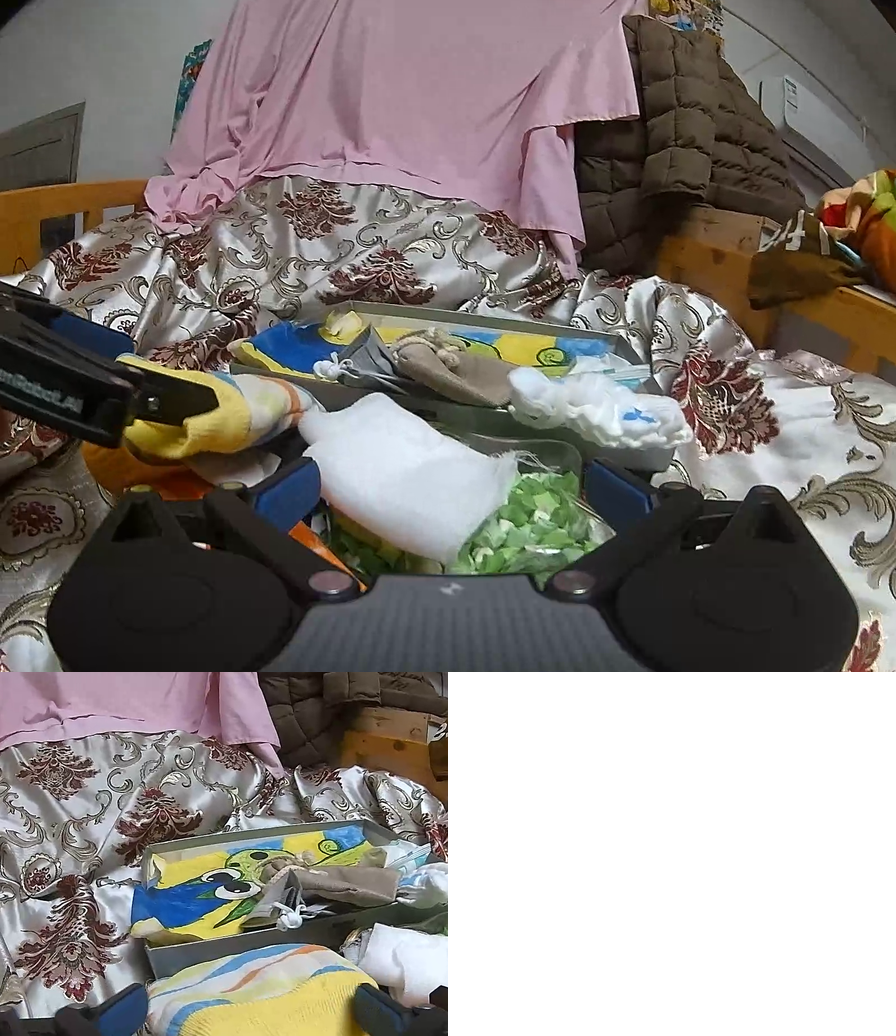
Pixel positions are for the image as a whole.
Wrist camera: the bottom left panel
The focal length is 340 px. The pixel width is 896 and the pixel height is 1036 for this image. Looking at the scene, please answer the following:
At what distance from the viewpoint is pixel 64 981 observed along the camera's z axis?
0.784ft

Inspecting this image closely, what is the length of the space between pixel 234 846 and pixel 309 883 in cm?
24.5

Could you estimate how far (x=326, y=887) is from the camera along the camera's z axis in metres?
0.285

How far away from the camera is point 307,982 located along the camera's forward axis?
0.140m

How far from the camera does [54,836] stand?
0.482 metres

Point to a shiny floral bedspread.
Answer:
(32, 864)

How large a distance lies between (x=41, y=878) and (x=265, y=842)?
0.332 m

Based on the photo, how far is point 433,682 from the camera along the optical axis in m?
1.725

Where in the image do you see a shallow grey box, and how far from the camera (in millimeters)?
(202,951), 268 millimeters

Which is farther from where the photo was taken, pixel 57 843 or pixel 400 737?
pixel 400 737

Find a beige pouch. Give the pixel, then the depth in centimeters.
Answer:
(344, 884), 29.1 centimeters

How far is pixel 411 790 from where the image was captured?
23.19 inches

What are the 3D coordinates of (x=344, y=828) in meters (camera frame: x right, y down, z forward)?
(0.199, -0.045, 0.547)

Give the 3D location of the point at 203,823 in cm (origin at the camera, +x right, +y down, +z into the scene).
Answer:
(-3.6, -5.3, 59.8)

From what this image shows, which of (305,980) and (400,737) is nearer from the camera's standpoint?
(305,980)

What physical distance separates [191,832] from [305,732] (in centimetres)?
44.2

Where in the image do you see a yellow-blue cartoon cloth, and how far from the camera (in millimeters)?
(183, 905), 389 millimeters

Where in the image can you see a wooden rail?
(395, 744)

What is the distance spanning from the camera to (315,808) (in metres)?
0.622

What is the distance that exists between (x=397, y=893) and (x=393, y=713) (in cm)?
61.9

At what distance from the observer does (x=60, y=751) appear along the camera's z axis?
0.639m

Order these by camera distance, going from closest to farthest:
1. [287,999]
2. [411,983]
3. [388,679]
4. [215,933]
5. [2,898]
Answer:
[287,999], [411,983], [215,933], [2,898], [388,679]
